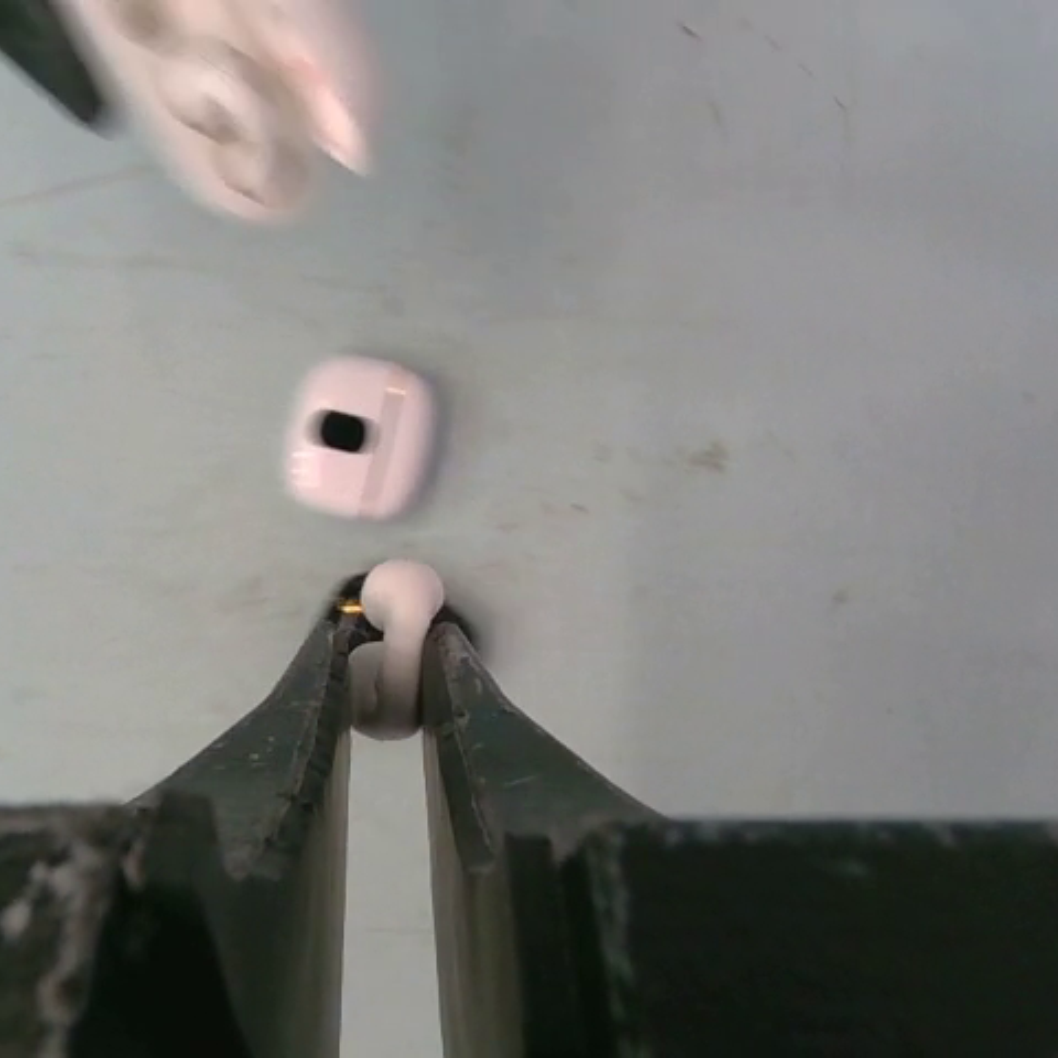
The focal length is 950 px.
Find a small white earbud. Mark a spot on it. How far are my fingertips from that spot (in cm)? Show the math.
Where the fingertips would meet: at (386, 644), depth ≈ 14.9 cm
Small white earbud: at (400, 596), depth ≈ 14.4 cm
Ahead = object depth − fingertip depth = 14.4 − 14.9 = -0.5 cm
Right of the fingertips ≈ 0.2 cm
Down from the fingertips ≈ -0.8 cm
Distance = √(ahead² + right² + down²) = √((-0.5)² + 0.2² + (-0.8)²) = 1.0 cm
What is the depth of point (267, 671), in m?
0.33
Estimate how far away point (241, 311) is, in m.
0.32
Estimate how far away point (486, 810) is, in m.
0.08
